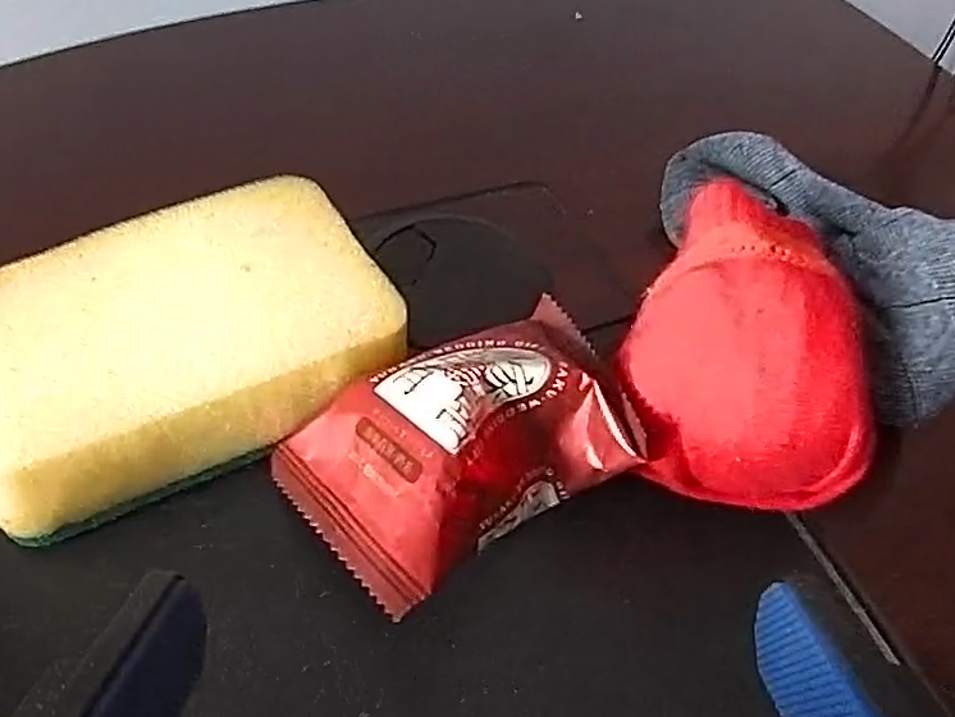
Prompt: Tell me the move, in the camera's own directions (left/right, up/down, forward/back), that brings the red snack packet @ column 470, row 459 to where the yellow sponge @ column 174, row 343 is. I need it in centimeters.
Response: Left by 6 centimetres, up by 2 centimetres, forward by 1 centimetre.

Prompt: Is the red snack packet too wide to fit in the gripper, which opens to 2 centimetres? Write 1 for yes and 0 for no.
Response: 1

